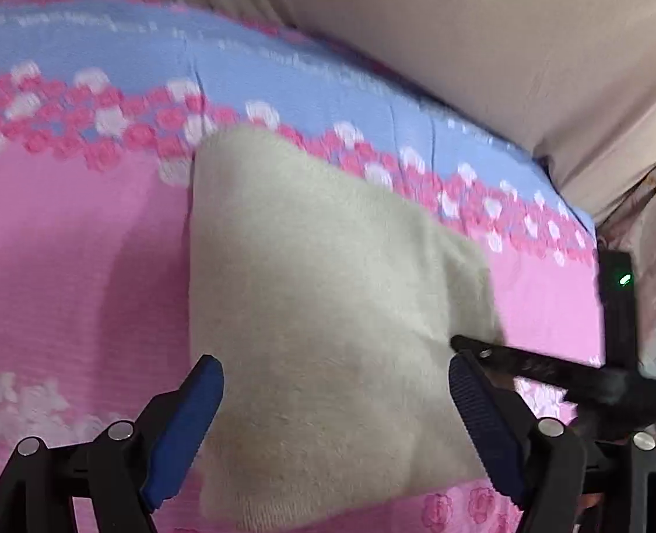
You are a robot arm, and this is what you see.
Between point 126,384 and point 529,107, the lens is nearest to point 126,384.
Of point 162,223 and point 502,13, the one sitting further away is point 502,13.
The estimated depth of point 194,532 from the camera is 157 millimetres.
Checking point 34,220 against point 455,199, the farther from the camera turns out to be point 455,199.
